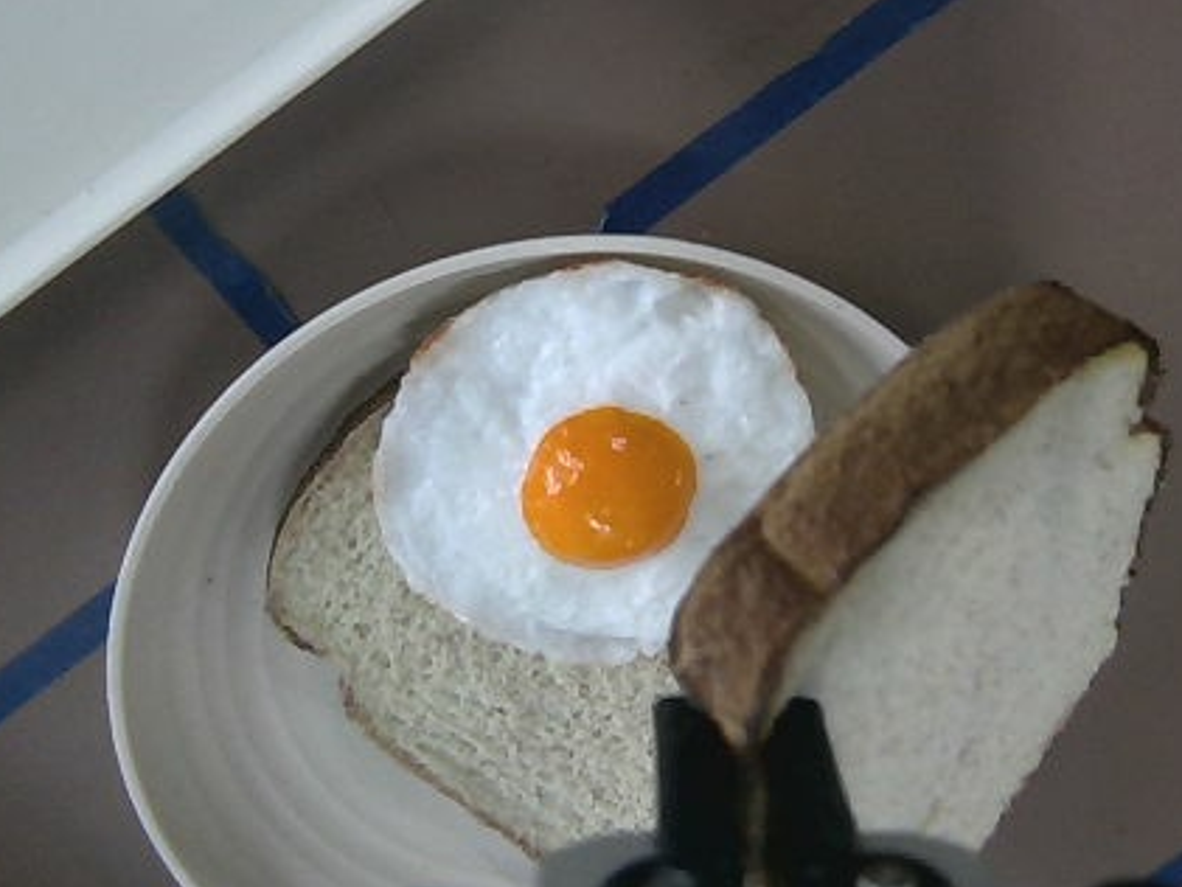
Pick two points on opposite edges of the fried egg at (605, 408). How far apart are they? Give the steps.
Actual size ≈ 8.6 cm
Edges: (458, 613), (697, 280)
Apparent size = sqrt((697 - 458)^2 + (613 - 280)^2) = 410 px
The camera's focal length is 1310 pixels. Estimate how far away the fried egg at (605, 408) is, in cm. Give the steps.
Distance = focal length * actual size / apparent size = 1310 * 8.6 / 410 = 27.5 cm
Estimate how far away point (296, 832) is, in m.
0.299
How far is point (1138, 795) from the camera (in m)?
0.340
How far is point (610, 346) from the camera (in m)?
0.259
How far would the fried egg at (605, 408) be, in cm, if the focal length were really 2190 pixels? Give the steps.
Distance = focal length * actual size / apparent size = 2190 * 8.6 / 410 = 45.9 cm
